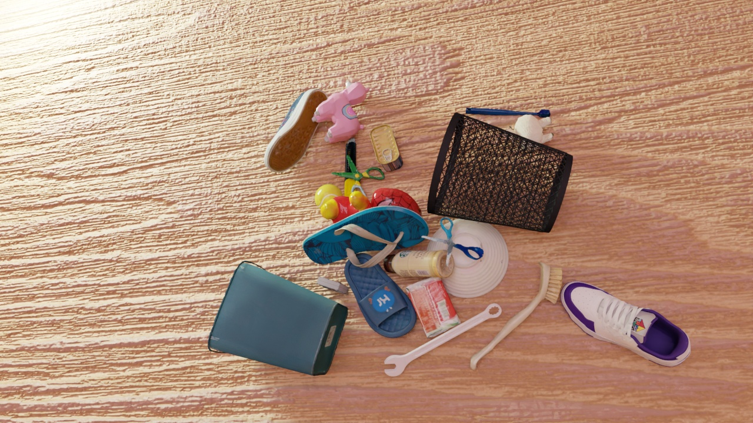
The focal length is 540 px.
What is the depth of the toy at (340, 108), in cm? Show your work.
Edge pixels: (313, 121), (365, 87)
Physical span across the view ≈ 15.1 cm
Span in pixels = √((365 - 313)² + (121 - 87)²) = 62 px
Distance = focal length · physical span / span in pixels = 540 · 15.1 / 62 = 131.5 cm
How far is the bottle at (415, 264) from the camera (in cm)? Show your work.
Edge pixels: (383, 264), (454, 264)
Physical span across the view ≈ 14.9 cm
Span in pixels = 454 - 383 = 71 px
Distance = focal length · physical span / span in pixels = 540 · 14.9 / 71 = 113.3 cm
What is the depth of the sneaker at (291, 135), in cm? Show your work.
Edge pixels: (320, 90), (271, 171)
Physical span across the view ≈ 23.6 cm
Span in pixels = √((320 - 271)² + (171 - 90)²) = 95 px
Distance = focal length · physical span / span in pixels = 540 · 23.6 / 95 = 134.1 cm
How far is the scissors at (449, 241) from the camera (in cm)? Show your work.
Edge pixels: (440, 218), (481, 258)
Physical span across the view ≈ 11.4 cm
Span in pixels = √((481 - 440)² + (258 - 218)²) = 57 px
Distance = focal length · physical span / span in pixels = 540 · 11.4 / 57 = 108.0 cm
